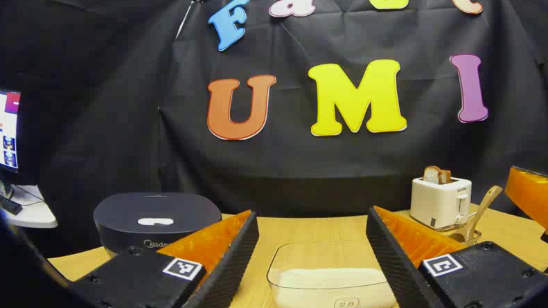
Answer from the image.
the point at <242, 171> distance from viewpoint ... 31.2 in
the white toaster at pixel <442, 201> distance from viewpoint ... 16.0 in
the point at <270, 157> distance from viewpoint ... 29.9 in
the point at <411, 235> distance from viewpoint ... 3.9 in
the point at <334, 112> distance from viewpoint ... 26.7 in
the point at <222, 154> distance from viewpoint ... 32.3 in
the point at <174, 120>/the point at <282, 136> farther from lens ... the point at <174, 120>
